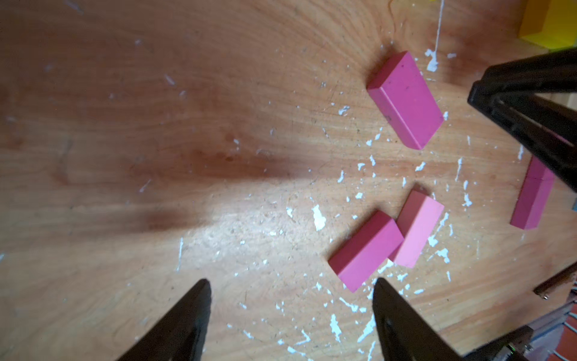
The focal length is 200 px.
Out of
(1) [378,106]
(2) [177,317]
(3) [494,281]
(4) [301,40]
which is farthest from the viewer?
(3) [494,281]

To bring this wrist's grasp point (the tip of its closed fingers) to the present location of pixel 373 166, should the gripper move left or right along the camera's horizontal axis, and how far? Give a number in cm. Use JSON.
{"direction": "right", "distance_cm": 6.3}

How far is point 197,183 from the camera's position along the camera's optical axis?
0.114 meters

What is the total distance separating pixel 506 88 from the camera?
127 mm

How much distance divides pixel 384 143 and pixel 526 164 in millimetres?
221

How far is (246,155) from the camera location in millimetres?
120

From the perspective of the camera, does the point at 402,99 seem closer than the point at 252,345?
Yes

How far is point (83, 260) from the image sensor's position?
0.104 meters

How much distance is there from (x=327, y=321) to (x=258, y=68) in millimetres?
197

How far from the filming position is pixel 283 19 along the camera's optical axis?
0.359ft

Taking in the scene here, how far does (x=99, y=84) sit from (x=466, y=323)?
0.451 metres

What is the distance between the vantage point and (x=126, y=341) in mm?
122

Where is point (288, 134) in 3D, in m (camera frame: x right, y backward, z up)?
(-0.002, -0.126, 0.023)

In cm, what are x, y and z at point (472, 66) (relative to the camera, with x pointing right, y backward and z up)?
(14.8, -16.4, 8.3)

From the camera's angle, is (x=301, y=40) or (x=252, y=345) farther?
(x=252, y=345)

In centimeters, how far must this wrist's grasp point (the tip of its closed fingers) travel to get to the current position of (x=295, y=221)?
5.2

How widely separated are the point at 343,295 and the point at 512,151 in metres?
0.233

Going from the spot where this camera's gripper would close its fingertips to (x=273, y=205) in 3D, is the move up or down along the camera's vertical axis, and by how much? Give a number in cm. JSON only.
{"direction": "up", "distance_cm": 3.1}

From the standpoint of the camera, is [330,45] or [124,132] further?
[330,45]

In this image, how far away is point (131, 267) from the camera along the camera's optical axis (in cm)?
11.3

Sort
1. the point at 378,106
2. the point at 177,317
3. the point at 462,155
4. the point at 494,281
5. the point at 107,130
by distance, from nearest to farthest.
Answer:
the point at 177,317, the point at 107,130, the point at 378,106, the point at 462,155, the point at 494,281

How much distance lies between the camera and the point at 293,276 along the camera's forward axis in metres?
0.155

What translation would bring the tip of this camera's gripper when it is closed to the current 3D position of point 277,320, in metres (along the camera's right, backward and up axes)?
(-0.011, -0.065, -0.058)

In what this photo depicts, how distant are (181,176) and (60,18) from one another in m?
0.074

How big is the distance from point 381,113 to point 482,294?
1.014 ft

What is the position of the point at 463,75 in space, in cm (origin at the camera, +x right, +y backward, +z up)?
(14.0, -16.4, 7.5)

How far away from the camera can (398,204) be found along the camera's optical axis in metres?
0.176
